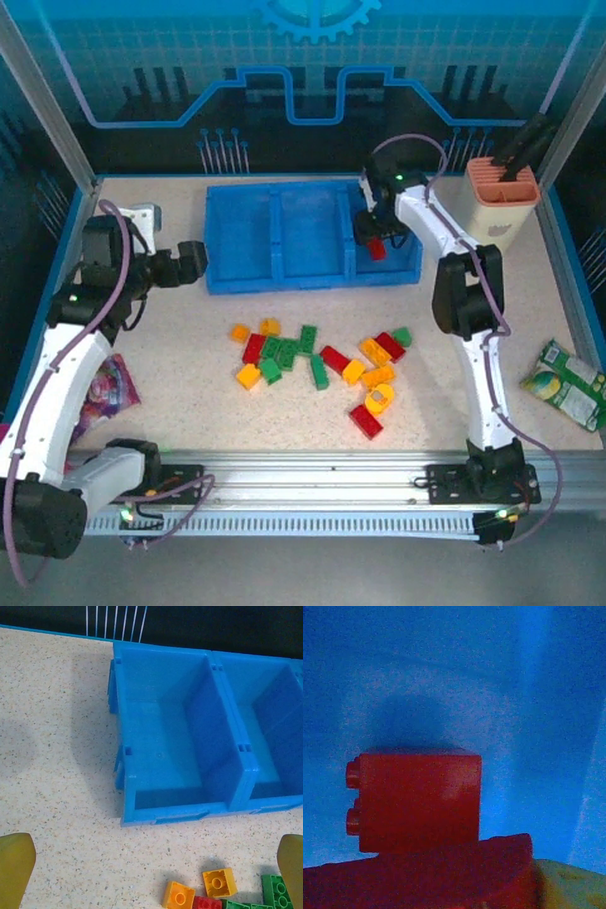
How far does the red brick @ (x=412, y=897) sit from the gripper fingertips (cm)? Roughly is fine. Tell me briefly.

roughly 2 cm

